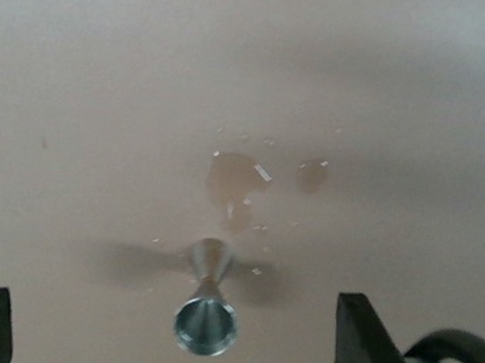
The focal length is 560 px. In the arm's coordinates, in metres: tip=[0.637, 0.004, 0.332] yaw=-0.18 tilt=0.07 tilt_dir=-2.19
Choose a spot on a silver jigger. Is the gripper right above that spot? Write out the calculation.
Silver jigger: at (206, 319)
Spot straight below the gripper: (208, 124)
Offset right in the picture ~ -0.001 m
Offset up in the picture ~ -0.137 m
Picture right, in the arm's axes = (cos(yaw), sin(yaw)) = (cos(-0.18), sin(-0.18)) = (0.984, -0.179)
Picture up, in the arm's axes = (-sin(yaw), cos(yaw)) = (0.179, 0.984)
Move = offset right * picture right + offset up * picture up = -0.001 * (0.984, -0.179) + (-0.137) * (0.179, 0.984) = (-0.026, -0.135) m
Goal = tip + move = (0.637, 0.004) + (-0.026, -0.135) = (0.611, -0.131) m
Distance to move = sqrt((-0.026)**2 + (-0.135)**2) = 0.137 m
Lined up (within 0.02 m)? 0.137 >= 0.02, so no
